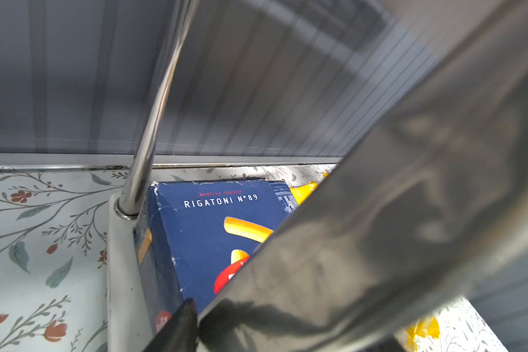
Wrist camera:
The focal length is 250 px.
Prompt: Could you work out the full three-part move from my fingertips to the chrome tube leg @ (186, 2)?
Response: Left 5.6 centimeters; up 10.8 centimeters; forward 12.8 centimeters.

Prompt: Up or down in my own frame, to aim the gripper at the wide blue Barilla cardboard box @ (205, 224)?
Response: Down.

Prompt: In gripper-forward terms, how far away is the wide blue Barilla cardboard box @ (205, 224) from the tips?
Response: 10.7 centimeters.

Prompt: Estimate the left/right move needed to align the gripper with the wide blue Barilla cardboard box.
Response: Left 5.7 centimeters.

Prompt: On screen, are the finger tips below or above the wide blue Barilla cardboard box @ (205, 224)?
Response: Below.

